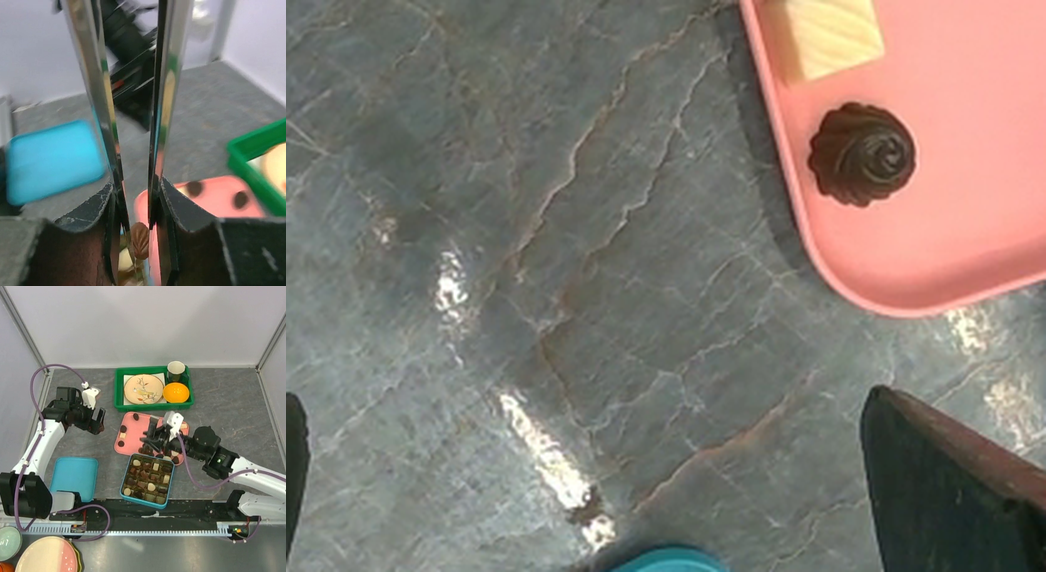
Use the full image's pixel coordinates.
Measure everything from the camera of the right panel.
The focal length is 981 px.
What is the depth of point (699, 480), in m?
0.30
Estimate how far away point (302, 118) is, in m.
0.27
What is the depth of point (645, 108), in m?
0.28
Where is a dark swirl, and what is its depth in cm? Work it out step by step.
Location: (860, 150)
Endpoints: (837, 202), (889, 110)
Size in the image = √((889 - 837)² + (202 - 110)²) = 106 px
Real size ≈ 2.9 cm
Distance from the camera = focal length × real size / size in the image = 981 × 2.9 / 106 = 26.8 cm
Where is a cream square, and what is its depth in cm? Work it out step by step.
Location: (822, 23)
Endpoints: (771, 45), (876, 13)
Size in the image = √((876 - 771)² + (45 - 13)²) = 110 px
Real size ≈ 2.9 cm
Distance from the camera = focal length × real size / size in the image = 981 × 2.9 / 110 = 25.9 cm
